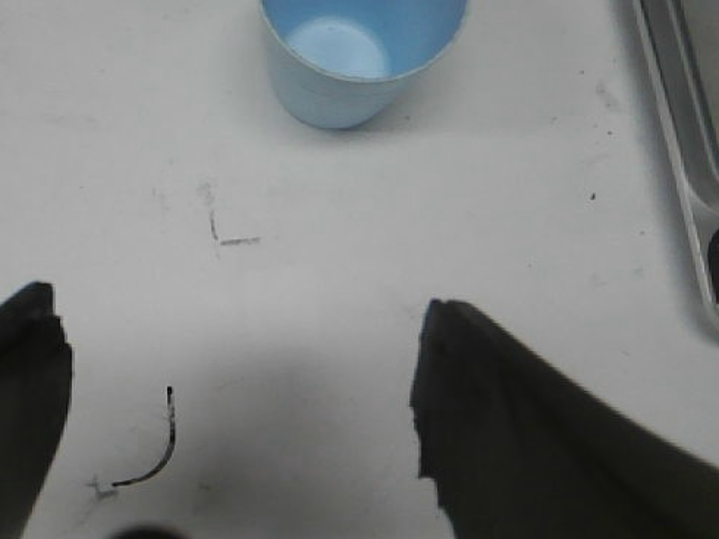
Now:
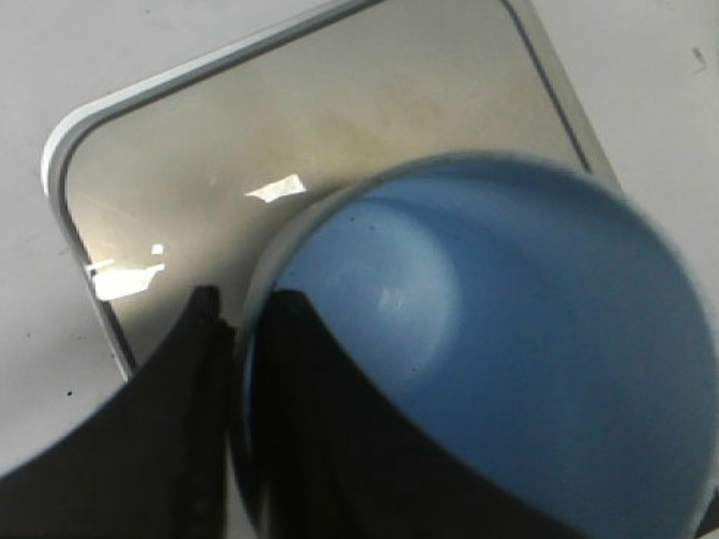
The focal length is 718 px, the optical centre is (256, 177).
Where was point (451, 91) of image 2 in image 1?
out of view
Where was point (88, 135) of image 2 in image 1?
out of view
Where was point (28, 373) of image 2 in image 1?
[558, 53]
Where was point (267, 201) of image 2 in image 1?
out of view
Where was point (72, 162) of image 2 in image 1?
out of view
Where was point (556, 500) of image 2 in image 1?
out of view
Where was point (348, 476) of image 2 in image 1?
on the gripper
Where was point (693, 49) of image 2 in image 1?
out of view
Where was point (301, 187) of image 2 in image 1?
out of view
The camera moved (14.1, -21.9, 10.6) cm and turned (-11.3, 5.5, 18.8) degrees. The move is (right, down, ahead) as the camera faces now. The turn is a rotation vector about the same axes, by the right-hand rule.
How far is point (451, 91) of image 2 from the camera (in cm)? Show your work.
Match in image 1: out of view, so can't triangulate
Estimated depth ≈ 19.6 cm
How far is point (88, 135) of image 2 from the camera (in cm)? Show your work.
Match in image 1: out of view, so can't triangulate
Estimated depth ≈ 18.8 cm
